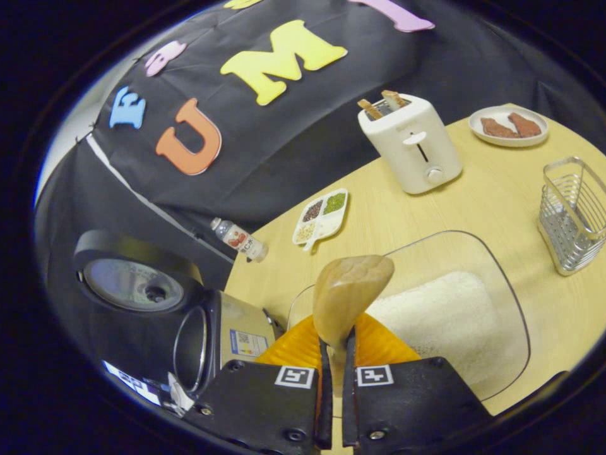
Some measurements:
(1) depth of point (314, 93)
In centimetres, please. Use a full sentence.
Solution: Point (314, 93) appears at a camera distance of 49.4 cm.
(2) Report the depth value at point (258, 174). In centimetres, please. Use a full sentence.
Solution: Relative to the camera, point (258, 174) sits at a depth of 71.6 cm.
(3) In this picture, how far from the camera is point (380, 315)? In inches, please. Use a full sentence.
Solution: Point (380, 315) sits 8.7 in from the camera.
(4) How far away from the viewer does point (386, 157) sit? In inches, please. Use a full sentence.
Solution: Relative to the camera, point (386, 157) sits at a depth of 11.7 in.
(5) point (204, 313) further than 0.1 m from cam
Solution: yes
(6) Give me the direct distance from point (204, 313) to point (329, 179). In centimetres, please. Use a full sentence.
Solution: From point (204, 313) to point (329, 179) it is 60.7 cm.
